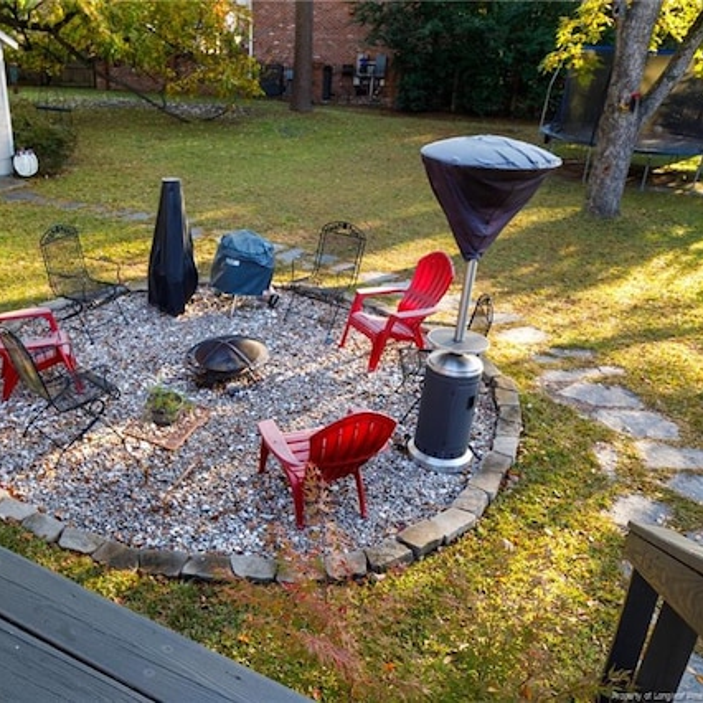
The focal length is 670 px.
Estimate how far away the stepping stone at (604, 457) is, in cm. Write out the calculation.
Opposite edges: (602, 442), (613, 477)
Physical size: about 26.2 cm
Size in the image = sqrt((613 - 602)^2 + (477 - 442)^2) = 37 px
Distance from the camera = focal length * physical size / size in the image = 670 * 26.2 / 37 = 474.4 cm
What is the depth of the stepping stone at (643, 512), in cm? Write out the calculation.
Opposite edges: (609, 512), (668, 509)
Physical size: about 37.1 cm
Size in the image = sqrt((668 - 609)^2 + (512 - 509)^2) = 59 px
Distance from the camera = focal length * physical size / size in the image = 670 * 37.1 / 59 = 421.3 cm
